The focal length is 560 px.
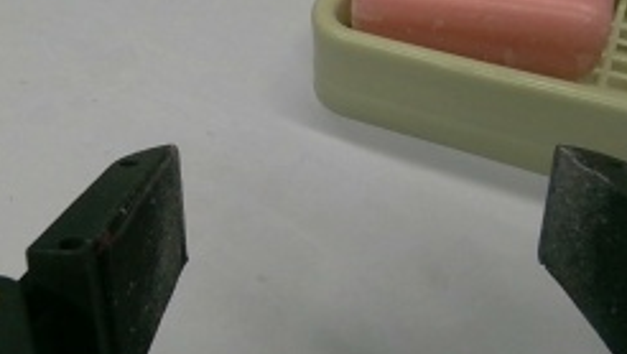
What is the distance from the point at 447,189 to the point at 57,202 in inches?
5.08

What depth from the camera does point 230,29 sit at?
236mm

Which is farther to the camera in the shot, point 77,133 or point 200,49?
point 200,49

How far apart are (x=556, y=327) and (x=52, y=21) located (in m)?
0.241

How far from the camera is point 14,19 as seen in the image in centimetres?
25.8

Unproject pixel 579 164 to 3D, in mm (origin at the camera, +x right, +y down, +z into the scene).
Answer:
(44, -2, 91)

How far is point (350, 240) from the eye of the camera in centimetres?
16.7

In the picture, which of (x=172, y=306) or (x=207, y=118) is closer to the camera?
(x=172, y=306)

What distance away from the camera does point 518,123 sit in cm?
16.3

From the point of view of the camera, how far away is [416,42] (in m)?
0.172

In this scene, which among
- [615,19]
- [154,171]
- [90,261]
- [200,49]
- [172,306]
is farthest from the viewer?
[200,49]

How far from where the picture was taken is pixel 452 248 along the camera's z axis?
162 mm

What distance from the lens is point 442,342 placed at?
14.5 centimetres

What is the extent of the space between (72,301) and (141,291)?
0.013 metres

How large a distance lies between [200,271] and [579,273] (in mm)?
108

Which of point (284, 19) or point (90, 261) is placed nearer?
point (90, 261)

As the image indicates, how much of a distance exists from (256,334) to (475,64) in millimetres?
98

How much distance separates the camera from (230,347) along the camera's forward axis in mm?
150

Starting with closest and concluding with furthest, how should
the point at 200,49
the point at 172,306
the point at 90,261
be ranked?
the point at 90,261 < the point at 172,306 < the point at 200,49

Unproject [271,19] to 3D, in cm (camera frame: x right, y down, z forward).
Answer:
(-1.8, -6.8, 23.7)

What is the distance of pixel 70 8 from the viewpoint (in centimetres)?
25.8

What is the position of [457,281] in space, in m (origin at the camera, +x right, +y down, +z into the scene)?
(0.040, 0.029, 0.155)

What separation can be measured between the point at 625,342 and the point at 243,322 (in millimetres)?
100
